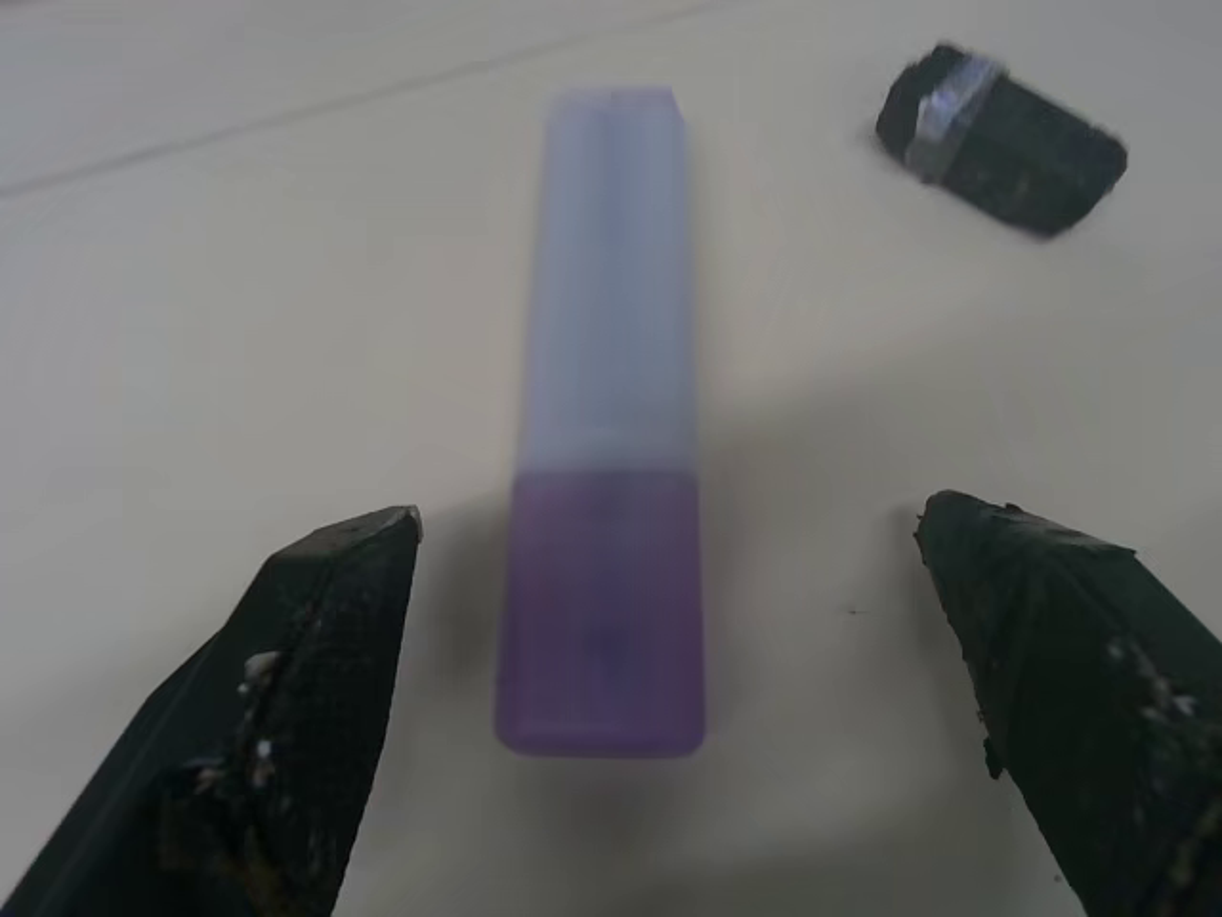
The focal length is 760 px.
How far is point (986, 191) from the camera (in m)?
0.13
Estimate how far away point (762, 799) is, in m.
0.09
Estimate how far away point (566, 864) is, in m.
0.09
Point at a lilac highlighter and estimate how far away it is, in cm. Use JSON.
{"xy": [600, 679], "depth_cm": 8.8}
